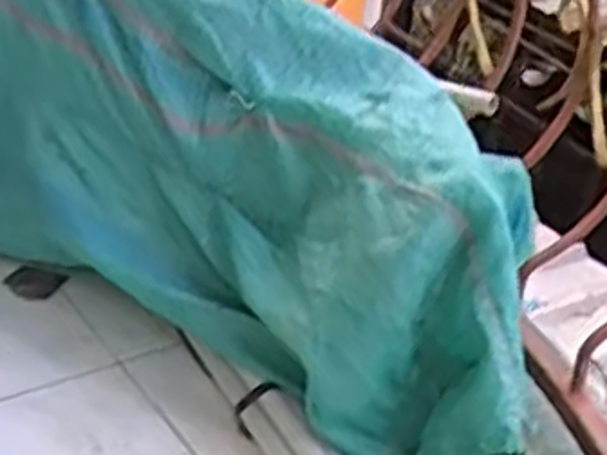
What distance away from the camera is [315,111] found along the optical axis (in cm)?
120.9

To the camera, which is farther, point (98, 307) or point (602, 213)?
point (98, 307)

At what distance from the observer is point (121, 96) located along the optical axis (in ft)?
4.242

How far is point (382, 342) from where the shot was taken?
1065 mm

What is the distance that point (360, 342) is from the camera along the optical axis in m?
1.071

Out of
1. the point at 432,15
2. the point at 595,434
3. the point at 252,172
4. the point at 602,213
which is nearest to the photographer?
the point at 595,434

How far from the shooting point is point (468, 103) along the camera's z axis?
1.278 m

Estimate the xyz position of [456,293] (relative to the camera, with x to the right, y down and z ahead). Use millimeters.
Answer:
(154, 67, 1054)

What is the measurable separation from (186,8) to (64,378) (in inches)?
18.60

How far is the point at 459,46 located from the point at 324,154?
1.214 ft

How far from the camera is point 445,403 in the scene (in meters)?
1.084

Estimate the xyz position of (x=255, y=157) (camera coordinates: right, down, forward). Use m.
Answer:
(-0.056, -0.080, 1.226)

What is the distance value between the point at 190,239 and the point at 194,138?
0.396ft

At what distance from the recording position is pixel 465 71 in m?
1.504

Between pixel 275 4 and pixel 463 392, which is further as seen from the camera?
pixel 275 4

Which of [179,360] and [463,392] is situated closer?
[463,392]

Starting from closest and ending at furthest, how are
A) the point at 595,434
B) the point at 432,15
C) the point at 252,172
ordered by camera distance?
the point at 595,434 < the point at 252,172 < the point at 432,15

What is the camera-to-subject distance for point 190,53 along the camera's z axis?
1.266 metres

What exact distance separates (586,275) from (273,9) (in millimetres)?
508

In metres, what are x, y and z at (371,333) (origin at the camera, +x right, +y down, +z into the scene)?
(0.070, 0.109, 1.072)

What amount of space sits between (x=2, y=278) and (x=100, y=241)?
0.627 ft

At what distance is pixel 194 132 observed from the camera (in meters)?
1.260

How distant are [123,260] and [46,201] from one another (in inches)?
5.74
